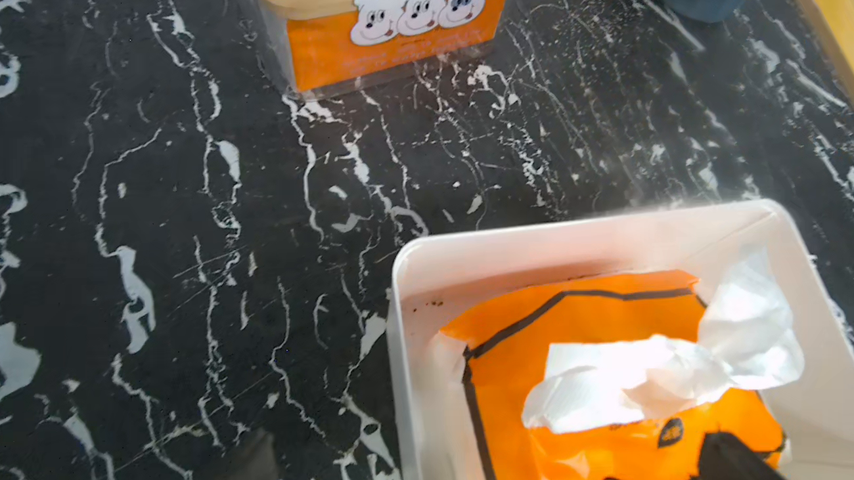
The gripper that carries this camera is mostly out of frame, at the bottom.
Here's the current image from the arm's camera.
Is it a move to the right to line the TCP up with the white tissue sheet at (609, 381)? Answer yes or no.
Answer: Yes
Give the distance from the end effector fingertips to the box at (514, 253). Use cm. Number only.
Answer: 11.1
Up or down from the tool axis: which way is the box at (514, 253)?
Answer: down
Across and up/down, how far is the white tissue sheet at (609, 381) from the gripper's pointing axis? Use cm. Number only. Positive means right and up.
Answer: [4.1, -3.4]
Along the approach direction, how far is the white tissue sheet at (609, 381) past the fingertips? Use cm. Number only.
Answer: 5.0
